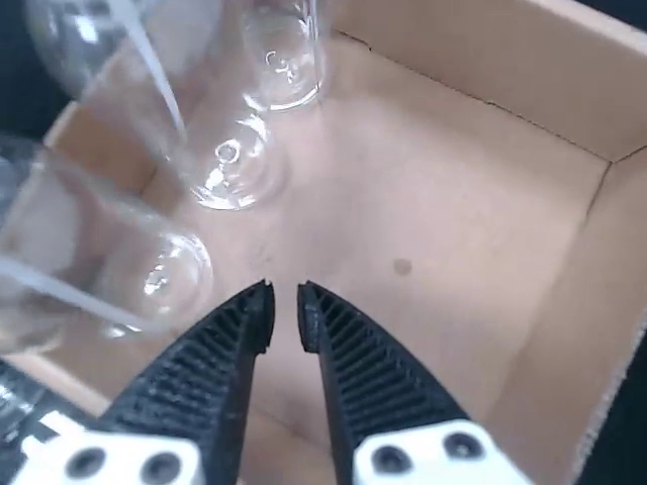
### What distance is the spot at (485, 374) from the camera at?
That's 200 mm.

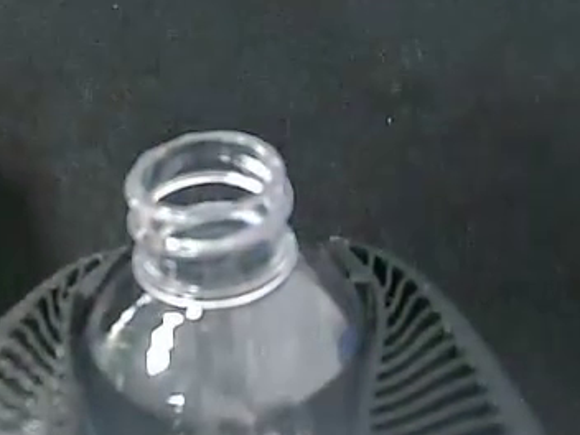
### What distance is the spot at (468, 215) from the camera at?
That's 234 mm.

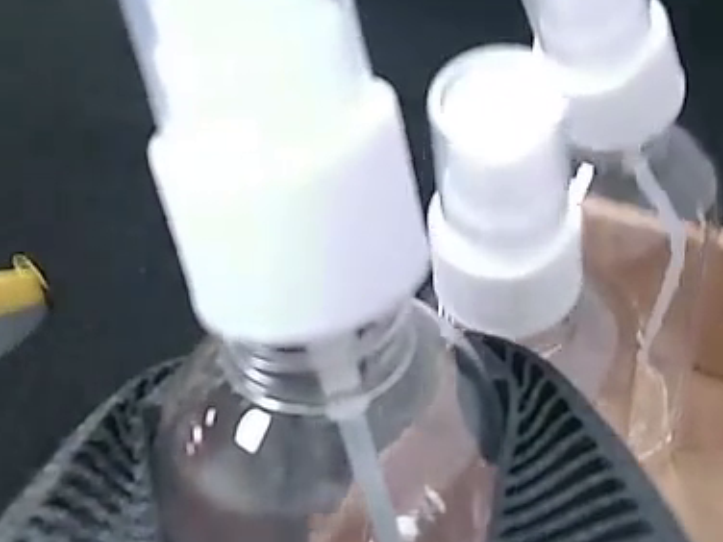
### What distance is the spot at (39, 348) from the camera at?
That's 278 mm.

